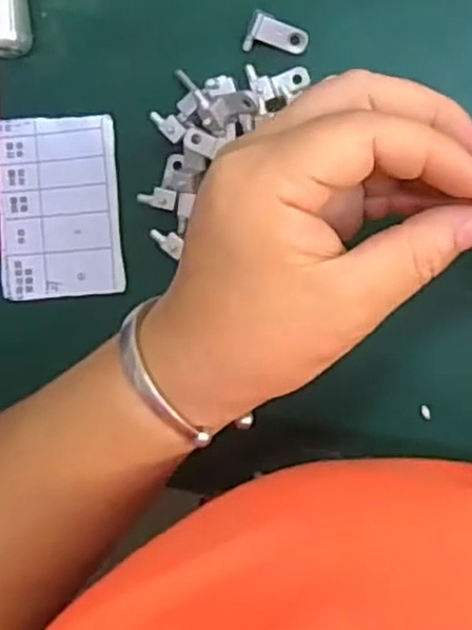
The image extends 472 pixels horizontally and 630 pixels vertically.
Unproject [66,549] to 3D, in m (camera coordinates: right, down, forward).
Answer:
(-0.052, 0.071, 0.258)

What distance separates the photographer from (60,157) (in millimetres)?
329

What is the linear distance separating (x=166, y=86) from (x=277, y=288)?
0.451 feet

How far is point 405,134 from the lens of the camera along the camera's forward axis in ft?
0.66

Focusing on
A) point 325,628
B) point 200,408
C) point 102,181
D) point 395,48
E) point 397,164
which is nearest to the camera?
point 325,628

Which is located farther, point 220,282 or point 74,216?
point 74,216

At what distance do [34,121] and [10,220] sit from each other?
4.5 centimetres

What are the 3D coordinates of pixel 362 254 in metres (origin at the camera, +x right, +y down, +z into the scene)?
(0.037, -0.018, 0.214)

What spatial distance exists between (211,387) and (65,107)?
16.1 centimetres

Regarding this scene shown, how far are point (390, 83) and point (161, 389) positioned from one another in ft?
0.38

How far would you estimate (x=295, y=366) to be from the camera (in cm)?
22.3

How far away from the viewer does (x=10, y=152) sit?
33.3cm

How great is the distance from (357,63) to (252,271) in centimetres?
12.7

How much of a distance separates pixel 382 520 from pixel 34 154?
0.22 metres

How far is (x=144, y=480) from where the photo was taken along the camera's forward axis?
0.26 metres

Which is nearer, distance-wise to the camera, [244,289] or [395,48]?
[244,289]

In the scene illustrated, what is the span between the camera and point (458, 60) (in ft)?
0.92

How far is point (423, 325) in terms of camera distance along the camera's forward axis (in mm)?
302

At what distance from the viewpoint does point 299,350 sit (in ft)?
0.72

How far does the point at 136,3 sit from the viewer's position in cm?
31.0

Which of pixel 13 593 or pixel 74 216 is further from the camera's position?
pixel 74 216

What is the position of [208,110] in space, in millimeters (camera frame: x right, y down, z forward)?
(-11, -81, 290)

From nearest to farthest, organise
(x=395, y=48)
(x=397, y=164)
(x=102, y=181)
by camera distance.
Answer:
1. (x=397, y=164)
2. (x=395, y=48)
3. (x=102, y=181)
